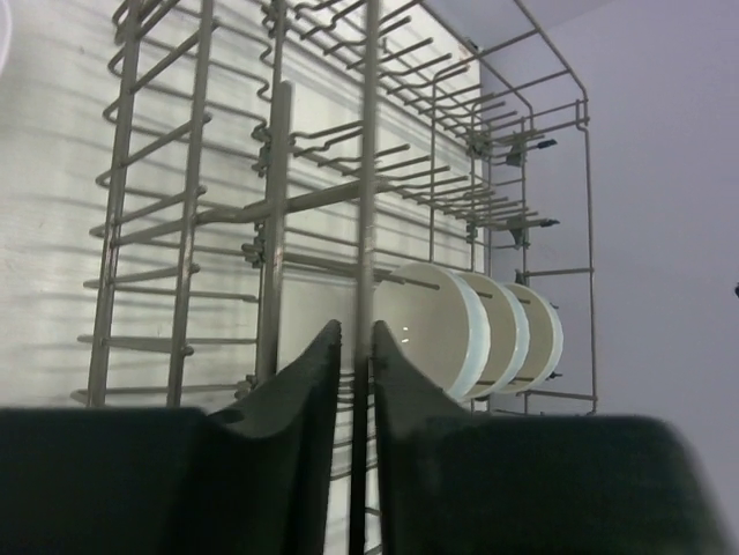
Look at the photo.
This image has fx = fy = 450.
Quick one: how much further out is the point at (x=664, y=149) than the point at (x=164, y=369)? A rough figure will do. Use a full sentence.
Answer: Seen from the camera, the point at (x=664, y=149) lies further off than the point at (x=164, y=369) by about 11 in.
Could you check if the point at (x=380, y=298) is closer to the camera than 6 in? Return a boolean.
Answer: False
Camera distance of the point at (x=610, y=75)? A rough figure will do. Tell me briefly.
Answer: The point at (x=610, y=75) sits 24 in from the camera.
